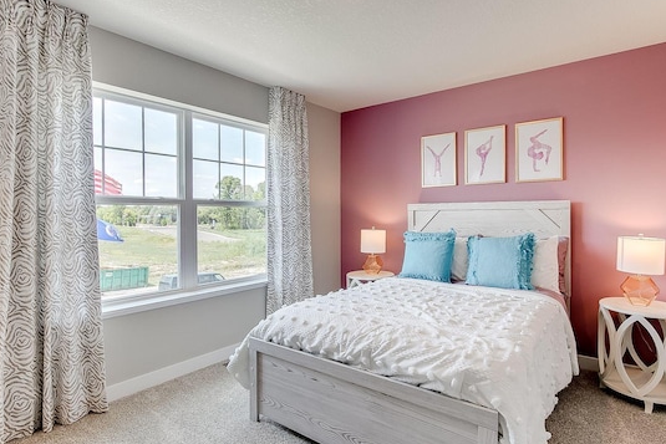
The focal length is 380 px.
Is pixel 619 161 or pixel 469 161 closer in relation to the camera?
pixel 619 161

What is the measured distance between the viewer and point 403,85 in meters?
3.57

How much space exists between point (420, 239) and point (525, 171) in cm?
111

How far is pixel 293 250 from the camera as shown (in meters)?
3.79

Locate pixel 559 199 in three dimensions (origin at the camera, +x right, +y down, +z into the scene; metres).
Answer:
(1.91, -0.19, 3.06)

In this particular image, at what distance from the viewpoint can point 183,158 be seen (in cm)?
317

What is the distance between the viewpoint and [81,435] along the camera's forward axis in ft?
7.23

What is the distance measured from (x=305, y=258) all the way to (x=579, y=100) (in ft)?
9.34

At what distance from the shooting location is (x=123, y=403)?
258cm

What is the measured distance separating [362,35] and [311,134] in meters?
1.73

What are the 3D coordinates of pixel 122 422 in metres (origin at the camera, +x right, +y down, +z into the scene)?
(-1.27, 1.21, 2.35)

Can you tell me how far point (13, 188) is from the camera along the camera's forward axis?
213 cm

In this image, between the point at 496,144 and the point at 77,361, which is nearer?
the point at 77,361

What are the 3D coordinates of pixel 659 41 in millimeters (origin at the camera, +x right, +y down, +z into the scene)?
(2359, -1305, 2581)

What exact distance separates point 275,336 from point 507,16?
241 cm

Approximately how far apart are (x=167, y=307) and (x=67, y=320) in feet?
2.32

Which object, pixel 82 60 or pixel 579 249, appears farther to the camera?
pixel 579 249

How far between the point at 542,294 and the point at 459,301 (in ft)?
2.21

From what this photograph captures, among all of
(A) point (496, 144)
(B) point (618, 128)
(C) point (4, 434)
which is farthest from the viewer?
(A) point (496, 144)

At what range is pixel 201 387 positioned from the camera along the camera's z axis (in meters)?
2.81

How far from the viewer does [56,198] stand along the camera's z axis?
2.30 meters

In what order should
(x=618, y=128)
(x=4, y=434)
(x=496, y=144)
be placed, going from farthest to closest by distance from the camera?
(x=496, y=144) → (x=618, y=128) → (x=4, y=434)

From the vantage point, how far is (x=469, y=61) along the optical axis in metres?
2.98
